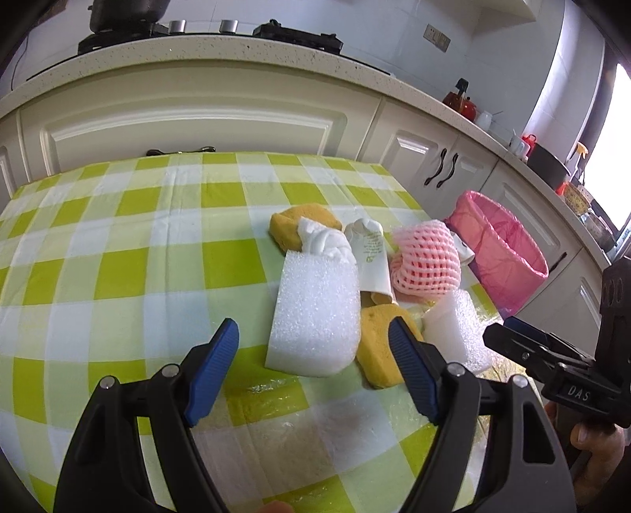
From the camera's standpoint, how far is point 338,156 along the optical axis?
0.484 m

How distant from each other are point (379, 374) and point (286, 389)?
0.225ft

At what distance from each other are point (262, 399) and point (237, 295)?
8.9 cm

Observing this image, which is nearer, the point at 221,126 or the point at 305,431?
the point at 305,431

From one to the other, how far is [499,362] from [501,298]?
135 mm

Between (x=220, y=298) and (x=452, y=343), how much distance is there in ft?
0.652

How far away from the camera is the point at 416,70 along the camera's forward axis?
2.739 feet

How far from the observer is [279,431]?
13.5cm

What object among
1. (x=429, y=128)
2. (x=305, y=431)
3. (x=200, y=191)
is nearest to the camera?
(x=305, y=431)

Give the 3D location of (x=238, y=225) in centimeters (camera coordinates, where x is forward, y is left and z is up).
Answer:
(25.7, 8.3, 3.8)

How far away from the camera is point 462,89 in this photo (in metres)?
0.692

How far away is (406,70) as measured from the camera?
0.830 m

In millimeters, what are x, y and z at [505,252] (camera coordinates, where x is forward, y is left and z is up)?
(283, -288, 11)

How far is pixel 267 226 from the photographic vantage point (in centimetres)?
26.9

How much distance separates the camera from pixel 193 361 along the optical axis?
0.080m

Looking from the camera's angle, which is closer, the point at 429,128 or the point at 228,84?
the point at 228,84

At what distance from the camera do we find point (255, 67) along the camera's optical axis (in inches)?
11.22

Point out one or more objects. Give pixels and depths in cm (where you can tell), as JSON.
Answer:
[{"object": "pink foam fruit net", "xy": [428, 260]}, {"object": "flattened paper cup", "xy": [370, 252], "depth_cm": 22.5}, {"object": "knotted white rag", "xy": [326, 240], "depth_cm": 19.8}, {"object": "green-checked table", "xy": [119, 257], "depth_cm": 18.3}, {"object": "white foam block", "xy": [316, 316], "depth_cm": 13.5}]
